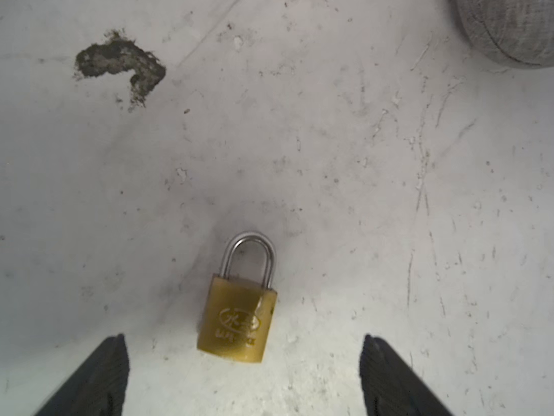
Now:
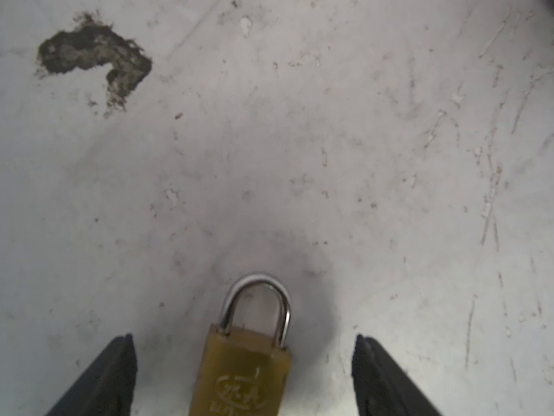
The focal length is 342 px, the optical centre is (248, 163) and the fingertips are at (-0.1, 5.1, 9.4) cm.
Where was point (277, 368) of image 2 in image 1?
[266, 303]
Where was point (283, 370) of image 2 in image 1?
[270, 304]
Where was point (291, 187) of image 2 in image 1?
[274, 166]
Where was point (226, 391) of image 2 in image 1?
[227, 320]
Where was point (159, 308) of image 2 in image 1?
[171, 263]
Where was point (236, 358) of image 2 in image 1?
[234, 295]
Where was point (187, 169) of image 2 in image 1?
[193, 153]
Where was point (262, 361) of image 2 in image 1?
[255, 297]
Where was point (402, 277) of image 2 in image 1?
[358, 236]
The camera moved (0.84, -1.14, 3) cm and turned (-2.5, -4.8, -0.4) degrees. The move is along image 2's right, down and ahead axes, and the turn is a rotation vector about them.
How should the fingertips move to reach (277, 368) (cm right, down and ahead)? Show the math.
Same point in image 1: (266, 303)
Lens distortion: small
With the camera's turn undone = (266, 303) rotated by (2.5, 4.8, 0.4) degrees = (293, 287)
Parallax in y = 287 - 368 = -81 px
Pixels from centre = 287 - 163 = 124 px
Depth = (focal length * move down - pixels from centre * move ahead) / parallax = (342 * (-1.14) - 124 * 3) / (-81) = (-389.88 - 372) / (-81) = -761.88 / (-81) = 9.4 cm
Right of the camera: about 0.8 cm
Down from the camera: about 5.3 cm
From the fingertips = (right, down, depth) - fingertips = (0.8, 5.3, 9.4) - (-0.1, 5.1, 9.4) = (0.9, 0.2, 0.0) cm
Between the fingers? yes
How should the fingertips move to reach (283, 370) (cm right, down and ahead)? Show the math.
Same point in image 1: (270, 304)
Lens distortion: small
With the camera's turn undone = (270, 304) rotated by (2.5, 4.8, 0.4) degrees = (297, 288)
Parallax in y = 288 - 370 = -82 px
Pixels from centre = 288 - 163 = 125 px
Depth = (focal length * move down - pixels from centre * move ahead) / parallax = (342 * (-1.14) - 125 * 3) / (-82) = (-389.88 - 375) / (-82) = -764.88 / (-82) = 9.3 cm
Right of the camera: about 1.0 cm
Down from the camera: about 5.3 cm
From the fingertips = (right, down, depth) - fingertips = (1.0, 5.3, 9.3) - (-0.1, 5.1, 9.4) = (1.1, 0.2, -0.1) cm
Between the fingers? yes
